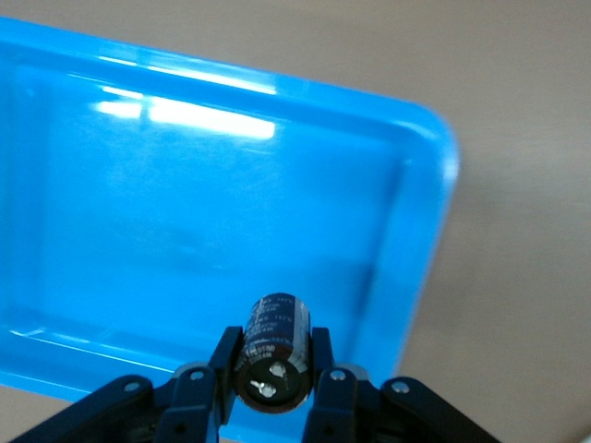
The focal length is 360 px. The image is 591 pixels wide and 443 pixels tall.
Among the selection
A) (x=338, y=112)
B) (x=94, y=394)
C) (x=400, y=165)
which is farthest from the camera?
(x=400, y=165)

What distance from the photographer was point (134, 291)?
11.11 inches

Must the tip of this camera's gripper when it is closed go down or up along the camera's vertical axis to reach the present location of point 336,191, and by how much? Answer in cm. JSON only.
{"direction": "up", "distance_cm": 8.6}

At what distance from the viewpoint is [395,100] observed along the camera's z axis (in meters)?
0.21

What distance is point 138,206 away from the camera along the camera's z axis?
266mm

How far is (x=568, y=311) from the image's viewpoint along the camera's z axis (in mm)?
263

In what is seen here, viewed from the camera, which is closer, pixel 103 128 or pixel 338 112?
pixel 338 112

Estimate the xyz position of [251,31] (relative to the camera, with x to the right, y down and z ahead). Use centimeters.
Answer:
(-3.1, -12.8, 23.5)

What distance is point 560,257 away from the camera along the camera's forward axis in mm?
255

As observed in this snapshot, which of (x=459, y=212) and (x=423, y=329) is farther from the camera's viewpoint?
(x=423, y=329)

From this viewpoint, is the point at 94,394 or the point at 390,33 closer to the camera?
the point at 94,394

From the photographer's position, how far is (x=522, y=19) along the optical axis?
0.22 metres

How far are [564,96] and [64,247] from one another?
37.4 centimetres

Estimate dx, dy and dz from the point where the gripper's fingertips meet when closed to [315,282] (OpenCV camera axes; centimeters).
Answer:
(2.3, -1.9, 10.7)

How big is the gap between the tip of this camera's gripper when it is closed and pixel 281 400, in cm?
3.5

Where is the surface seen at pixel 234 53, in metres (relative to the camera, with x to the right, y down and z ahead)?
(-0.043, -0.116, 0.239)

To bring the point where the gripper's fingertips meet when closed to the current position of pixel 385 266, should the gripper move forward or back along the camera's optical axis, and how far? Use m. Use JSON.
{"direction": "forward", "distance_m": 0.091}

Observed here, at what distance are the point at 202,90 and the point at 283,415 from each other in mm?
248

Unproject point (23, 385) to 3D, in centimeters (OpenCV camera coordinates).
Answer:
(-21.2, 12.3, 27.4)

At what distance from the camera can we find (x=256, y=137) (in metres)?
0.25

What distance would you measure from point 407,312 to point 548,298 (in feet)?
0.37

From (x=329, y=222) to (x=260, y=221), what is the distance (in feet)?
0.16

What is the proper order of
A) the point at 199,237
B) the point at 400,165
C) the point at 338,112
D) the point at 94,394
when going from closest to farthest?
the point at 94,394
the point at 338,112
the point at 400,165
the point at 199,237

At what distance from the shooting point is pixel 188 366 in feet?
0.41

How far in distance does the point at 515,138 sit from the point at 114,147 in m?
0.28

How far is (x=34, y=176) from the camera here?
267 mm

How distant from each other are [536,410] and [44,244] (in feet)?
1.35
